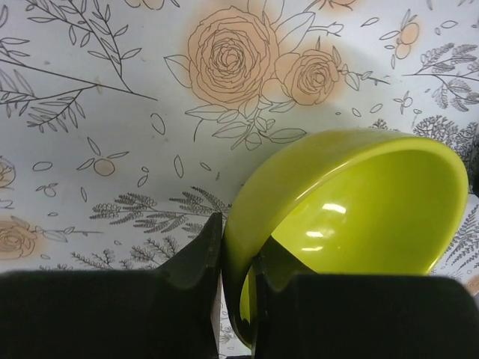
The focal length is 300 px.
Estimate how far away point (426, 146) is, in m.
0.103
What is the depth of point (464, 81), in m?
0.165
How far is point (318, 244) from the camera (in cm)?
17.9
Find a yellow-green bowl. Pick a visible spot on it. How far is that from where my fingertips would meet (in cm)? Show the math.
Where the fingertips would meet: pixel (237, 220), depth ≈ 14.9 cm
Yellow-green bowl: pixel (358, 201), depth ≈ 16.6 cm
Ahead = object depth − fingertip depth = 16.6 − 14.9 = 1.7 cm
Right of the fingertips ≈ 6.8 cm
Down from the fingertips ≈ -0.9 cm
Total distance = √(ahead² + right² + down²) = √(1.7² + 6.8² + (-0.9)²) = 7.1 cm
